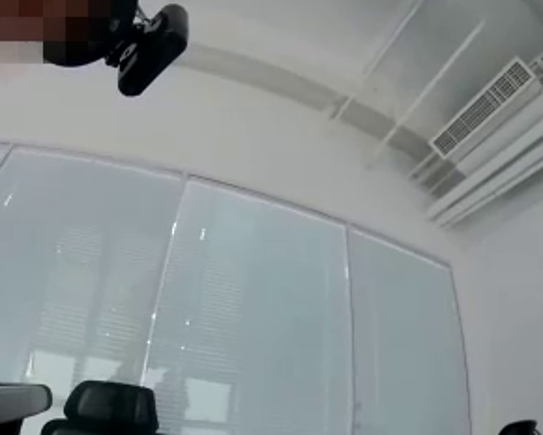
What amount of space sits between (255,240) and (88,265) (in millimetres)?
863

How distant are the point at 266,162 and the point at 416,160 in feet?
5.753

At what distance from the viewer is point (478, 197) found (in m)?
2.111

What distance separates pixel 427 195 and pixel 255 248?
6.342ft

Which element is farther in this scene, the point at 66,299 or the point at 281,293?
the point at 281,293

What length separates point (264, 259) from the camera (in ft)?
5.040

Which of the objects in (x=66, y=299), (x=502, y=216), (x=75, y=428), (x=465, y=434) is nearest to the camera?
(x=75, y=428)

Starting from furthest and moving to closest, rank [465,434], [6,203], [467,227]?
[467,227] > [465,434] > [6,203]

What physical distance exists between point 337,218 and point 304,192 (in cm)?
28.3

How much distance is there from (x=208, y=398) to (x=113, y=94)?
202.3 cm

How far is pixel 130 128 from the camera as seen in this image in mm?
1731

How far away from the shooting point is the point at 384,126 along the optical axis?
2.651m

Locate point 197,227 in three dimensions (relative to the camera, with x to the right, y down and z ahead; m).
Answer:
(-0.389, 0.045, 1.495)

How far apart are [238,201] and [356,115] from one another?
5.105 ft

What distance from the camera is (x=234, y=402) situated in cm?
104.1

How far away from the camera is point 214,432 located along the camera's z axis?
0.932 m

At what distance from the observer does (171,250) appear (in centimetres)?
136.3

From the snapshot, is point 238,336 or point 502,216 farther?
point 502,216

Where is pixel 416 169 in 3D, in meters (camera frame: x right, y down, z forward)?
(1.334, -0.499, 2.609)

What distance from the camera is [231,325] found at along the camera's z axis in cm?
125.1

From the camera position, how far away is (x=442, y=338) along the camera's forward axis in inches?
68.17

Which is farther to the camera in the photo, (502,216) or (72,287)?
(502,216)

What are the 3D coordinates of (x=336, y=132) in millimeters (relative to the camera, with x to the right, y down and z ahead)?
(547, -745, 2524)
